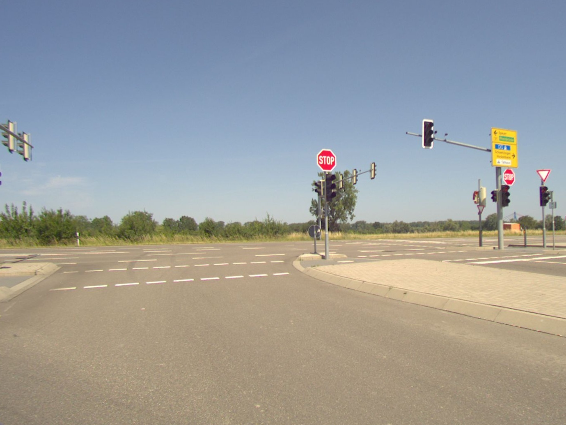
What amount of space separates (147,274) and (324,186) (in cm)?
3015

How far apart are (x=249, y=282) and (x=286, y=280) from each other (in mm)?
948

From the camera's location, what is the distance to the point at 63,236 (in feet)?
116

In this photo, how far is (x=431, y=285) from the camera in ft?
25.3

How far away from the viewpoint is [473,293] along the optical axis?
6.75 m

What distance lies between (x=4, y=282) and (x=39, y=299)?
12.7 ft

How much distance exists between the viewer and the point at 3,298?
925 centimetres

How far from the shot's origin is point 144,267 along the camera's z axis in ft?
49.7

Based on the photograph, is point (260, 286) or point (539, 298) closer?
point (539, 298)

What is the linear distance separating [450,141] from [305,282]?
1360 cm

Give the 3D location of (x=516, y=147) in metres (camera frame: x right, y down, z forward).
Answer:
(12.76, -3.45, 21.52)

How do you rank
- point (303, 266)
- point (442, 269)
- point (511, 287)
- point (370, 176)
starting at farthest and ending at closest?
point (370, 176) > point (303, 266) > point (442, 269) > point (511, 287)

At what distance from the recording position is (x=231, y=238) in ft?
132

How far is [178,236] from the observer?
40.1 meters

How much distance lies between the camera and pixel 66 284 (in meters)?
11.3

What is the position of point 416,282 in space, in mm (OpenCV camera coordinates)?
(2768, 1408, 8256)

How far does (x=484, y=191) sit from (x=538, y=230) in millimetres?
41696

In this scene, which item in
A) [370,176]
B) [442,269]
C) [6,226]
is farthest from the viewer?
[6,226]

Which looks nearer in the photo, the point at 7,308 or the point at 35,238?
the point at 7,308

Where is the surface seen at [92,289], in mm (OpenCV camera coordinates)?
(-4492, 1776, 10085)

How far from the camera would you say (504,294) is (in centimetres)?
634

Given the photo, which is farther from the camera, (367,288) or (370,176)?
(370,176)

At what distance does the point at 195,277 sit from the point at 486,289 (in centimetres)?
794
